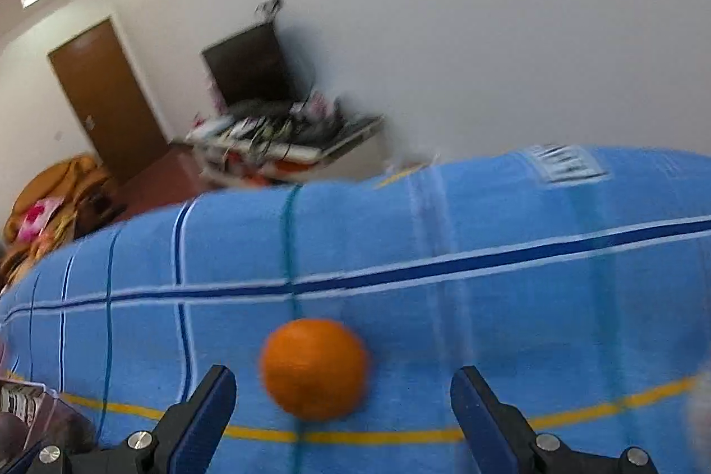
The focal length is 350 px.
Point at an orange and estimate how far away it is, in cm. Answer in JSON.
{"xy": [314, 368], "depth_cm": 13.5}
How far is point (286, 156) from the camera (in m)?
1.290
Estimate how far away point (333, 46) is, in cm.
120.8
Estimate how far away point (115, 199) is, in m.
2.638
